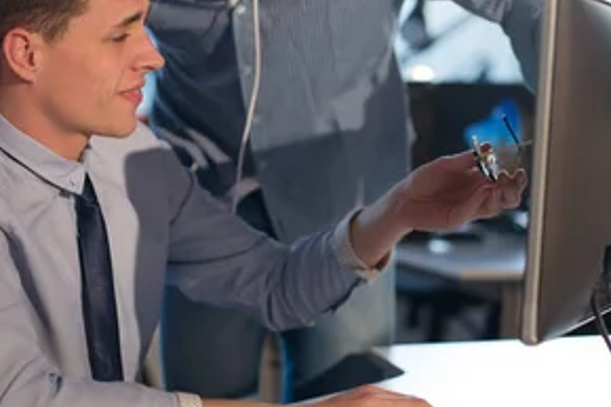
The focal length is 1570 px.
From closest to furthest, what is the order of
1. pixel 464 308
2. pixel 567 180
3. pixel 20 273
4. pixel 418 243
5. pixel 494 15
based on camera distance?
1. pixel 567 180
2. pixel 20 273
3. pixel 494 15
4. pixel 418 243
5. pixel 464 308

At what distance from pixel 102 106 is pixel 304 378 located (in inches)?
27.9

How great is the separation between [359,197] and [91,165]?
598 millimetres

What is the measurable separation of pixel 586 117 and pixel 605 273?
0.18 m

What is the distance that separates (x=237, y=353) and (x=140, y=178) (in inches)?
16.1

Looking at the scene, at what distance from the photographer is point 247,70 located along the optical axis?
7.29ft

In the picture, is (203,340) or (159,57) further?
(203,340)

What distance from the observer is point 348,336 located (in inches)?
88.2

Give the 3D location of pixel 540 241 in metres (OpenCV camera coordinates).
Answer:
(0.17, 0.03, 1.16)

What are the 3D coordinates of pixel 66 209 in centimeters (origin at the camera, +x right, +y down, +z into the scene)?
(-26, 1, 172)

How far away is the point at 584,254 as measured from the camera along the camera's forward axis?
4.06 ft

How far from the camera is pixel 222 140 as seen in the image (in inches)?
91.8

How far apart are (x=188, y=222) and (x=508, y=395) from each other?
0.51 meters

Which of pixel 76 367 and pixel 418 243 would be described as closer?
pixel 76 367

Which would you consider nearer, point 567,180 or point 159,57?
point 567,180

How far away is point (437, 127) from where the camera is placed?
4284 millimetres

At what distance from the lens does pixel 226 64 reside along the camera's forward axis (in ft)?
7.43

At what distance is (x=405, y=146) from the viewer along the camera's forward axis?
243cm

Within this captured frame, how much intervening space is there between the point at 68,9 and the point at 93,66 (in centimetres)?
7

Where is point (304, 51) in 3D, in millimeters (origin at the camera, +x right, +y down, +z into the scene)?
(-2, -217, 2245)

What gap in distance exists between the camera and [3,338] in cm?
142

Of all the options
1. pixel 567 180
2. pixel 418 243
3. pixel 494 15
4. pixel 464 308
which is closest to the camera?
pixel 567 180

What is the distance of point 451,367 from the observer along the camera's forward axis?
180 cm
